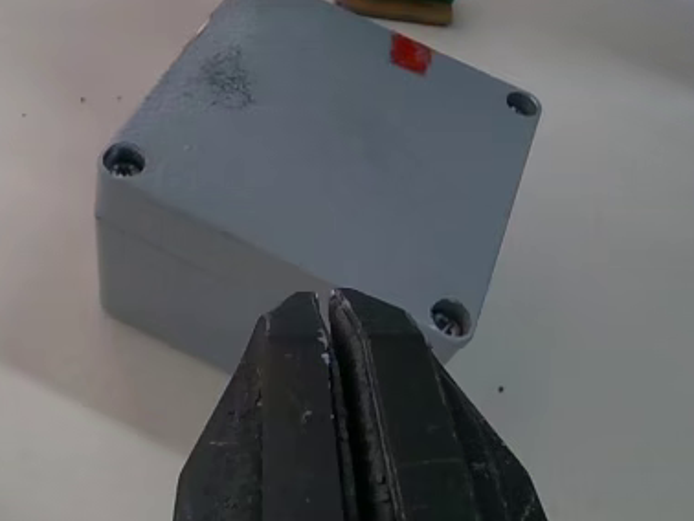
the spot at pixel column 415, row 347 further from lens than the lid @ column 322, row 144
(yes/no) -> no
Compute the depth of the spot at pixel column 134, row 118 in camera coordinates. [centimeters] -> Depth: 13.3 centimeters.
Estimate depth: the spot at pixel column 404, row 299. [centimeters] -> 12.9 centimeters or so.
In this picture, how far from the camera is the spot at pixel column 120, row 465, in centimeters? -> That's 15.2 centimeters.
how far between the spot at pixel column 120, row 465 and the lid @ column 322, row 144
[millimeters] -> Best guess: 81 millimeters.
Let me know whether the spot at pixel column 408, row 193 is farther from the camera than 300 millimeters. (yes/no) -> no
